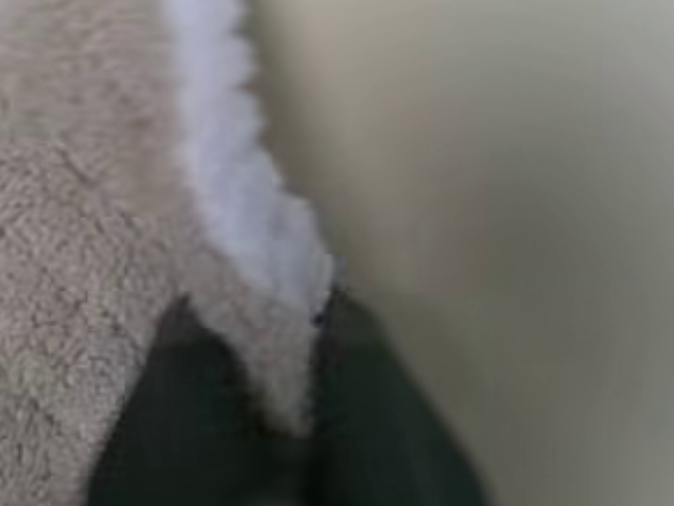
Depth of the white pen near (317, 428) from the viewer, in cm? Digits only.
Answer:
not in frame
how about the white edging near (245, 199), is it farther than 14 cm from the camera
Answer:
no
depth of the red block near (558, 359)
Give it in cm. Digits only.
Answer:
not in frame
